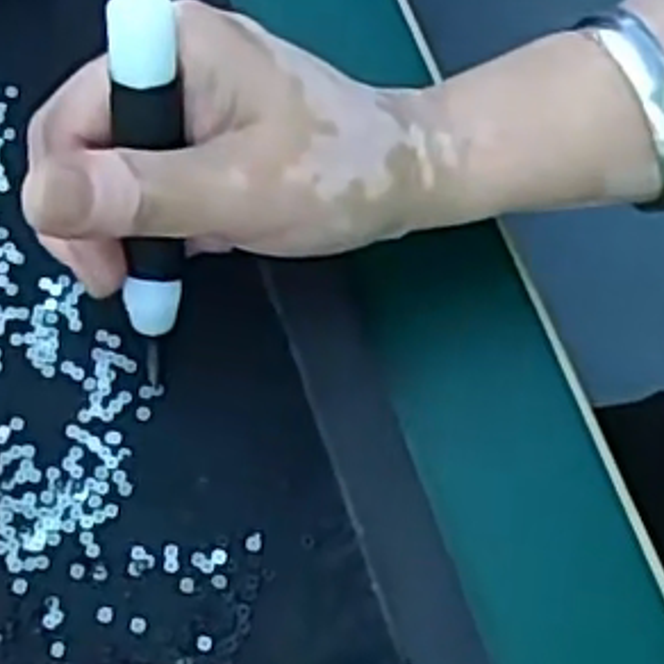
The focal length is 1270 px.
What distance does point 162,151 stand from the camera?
0.31 meters

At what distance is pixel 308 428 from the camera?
1.185ft

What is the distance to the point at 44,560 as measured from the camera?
13.78 inches

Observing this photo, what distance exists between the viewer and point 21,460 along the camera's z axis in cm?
36.2

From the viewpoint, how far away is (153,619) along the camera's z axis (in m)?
0.34

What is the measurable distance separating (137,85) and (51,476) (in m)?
0.12

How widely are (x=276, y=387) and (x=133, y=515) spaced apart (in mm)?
54

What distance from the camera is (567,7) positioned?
1.35 meters

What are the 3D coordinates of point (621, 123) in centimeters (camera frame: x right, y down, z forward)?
(7.9, -5.7, 35.0)

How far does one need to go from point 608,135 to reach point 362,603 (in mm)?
143

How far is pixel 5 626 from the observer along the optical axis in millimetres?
343

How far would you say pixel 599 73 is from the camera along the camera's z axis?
35.2cm

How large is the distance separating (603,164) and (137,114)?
13.1 centimetres

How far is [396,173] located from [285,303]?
0.202 ft

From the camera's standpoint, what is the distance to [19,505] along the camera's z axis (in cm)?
35.7

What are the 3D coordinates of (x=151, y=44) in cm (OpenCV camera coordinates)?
(-4.3, -6.9, 29.8)

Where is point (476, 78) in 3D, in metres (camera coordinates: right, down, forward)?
(0.041, -0.072, 0.357)

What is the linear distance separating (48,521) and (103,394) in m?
0.04
